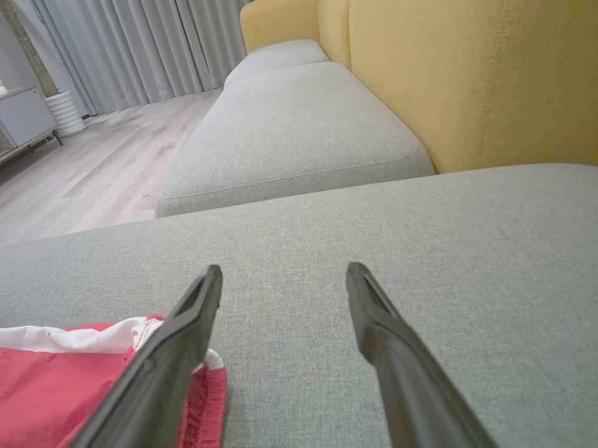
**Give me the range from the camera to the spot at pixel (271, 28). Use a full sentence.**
The camera is separated from the spot at pixel (271, 28) by 257 cm.

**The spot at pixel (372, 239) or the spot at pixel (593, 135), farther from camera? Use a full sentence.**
Of the two, the spot at pixel (372, 239) and the spot at pixel (593, 135), the farther is the spot at pixel (593, 135).

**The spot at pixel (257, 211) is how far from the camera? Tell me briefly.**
The spot at pixel (257, 211) sits 42 cm from the camera.

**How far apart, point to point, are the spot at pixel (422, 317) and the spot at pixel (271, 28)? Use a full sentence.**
Taking depth into account, the spot at pixel (422, 317) and the spot at pixel (271, 28) are 287 cm apart.

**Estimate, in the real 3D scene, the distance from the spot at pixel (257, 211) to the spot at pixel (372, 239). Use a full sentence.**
A string stretched from the spot at pixel (257, 211) to the spot at pixel (372, 239) would measure 17 cm.

